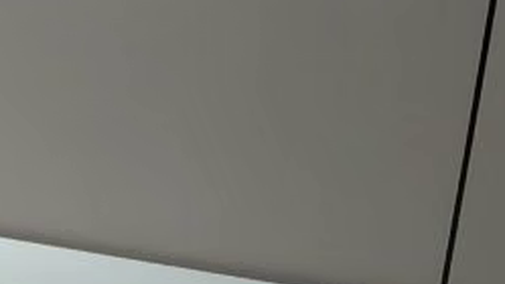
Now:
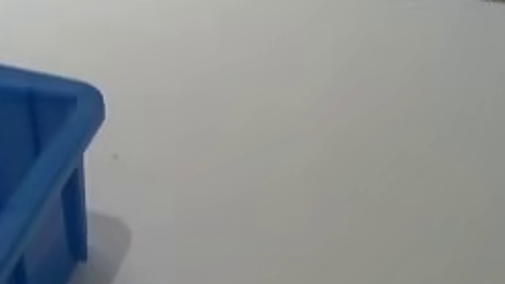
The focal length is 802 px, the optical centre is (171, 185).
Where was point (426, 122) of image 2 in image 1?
out of view
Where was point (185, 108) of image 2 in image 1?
out of view
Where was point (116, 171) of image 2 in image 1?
out of view
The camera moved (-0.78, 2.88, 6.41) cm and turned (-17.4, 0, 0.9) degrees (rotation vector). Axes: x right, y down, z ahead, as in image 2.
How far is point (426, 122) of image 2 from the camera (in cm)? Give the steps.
Match in image 1: out of view, so can't triangulate
Estimated depth ≈ 40.0 cm
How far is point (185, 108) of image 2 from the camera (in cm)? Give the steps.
Match in image 1: out of view, so can't triangulate
Estimated depth ≈ 40.9 cm
